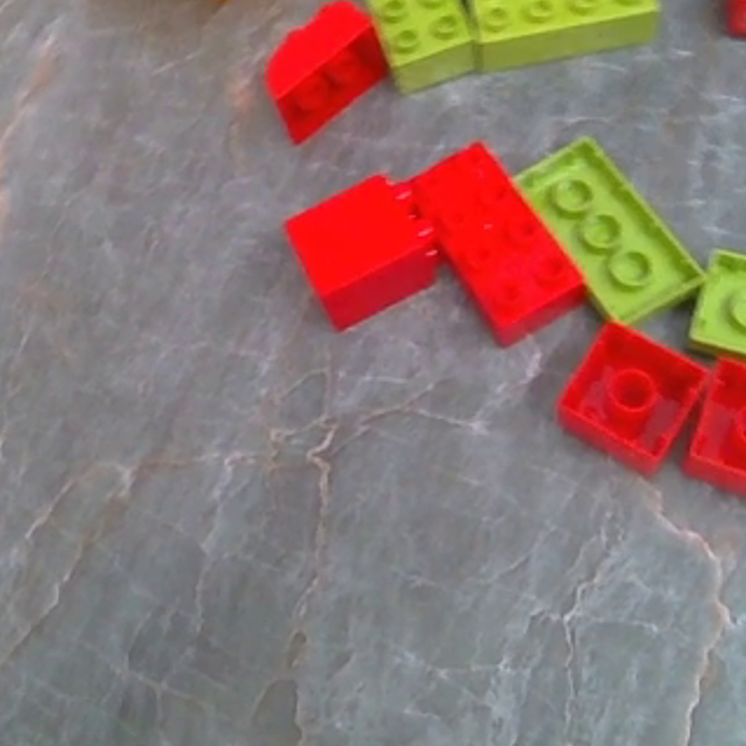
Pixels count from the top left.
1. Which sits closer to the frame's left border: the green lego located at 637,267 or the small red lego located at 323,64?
the small red lego
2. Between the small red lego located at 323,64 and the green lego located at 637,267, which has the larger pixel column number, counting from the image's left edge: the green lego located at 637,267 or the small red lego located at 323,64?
the green lego
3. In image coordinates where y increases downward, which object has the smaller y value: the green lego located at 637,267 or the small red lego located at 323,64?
the small red lego
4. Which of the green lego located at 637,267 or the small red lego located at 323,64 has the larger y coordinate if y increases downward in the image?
the green lego
